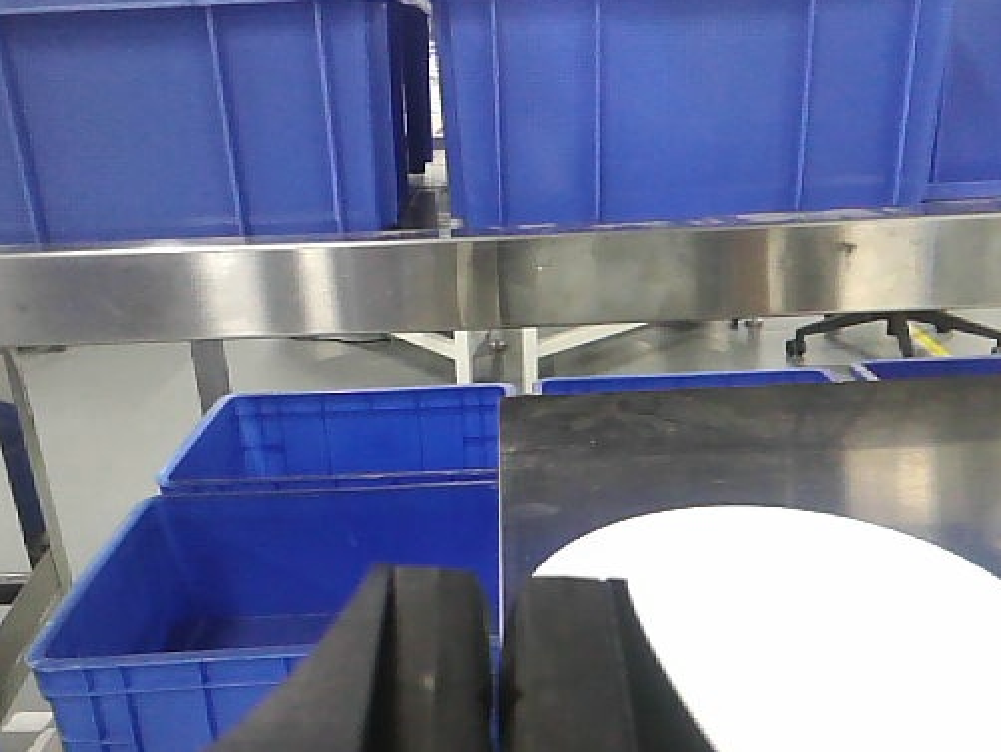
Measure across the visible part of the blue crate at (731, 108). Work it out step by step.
Actual size ≈ 32.4 cm
Edges: (443, 108), (936, 108)
Apparent size = 936 − 443 = 493 px
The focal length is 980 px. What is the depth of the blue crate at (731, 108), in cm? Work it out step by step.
Depth = focal length × actual size ÷ apparent size = 980 × 32.4 ÷ 493 = 64.4 cm
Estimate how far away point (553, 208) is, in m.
0.676
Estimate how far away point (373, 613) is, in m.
0.103
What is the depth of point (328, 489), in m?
1.206
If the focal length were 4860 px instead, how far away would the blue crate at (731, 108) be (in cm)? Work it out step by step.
Depth = focal length × actual size ÷ apparent size = 4860 × 32.4 ÷ 493 = 319.4 cm
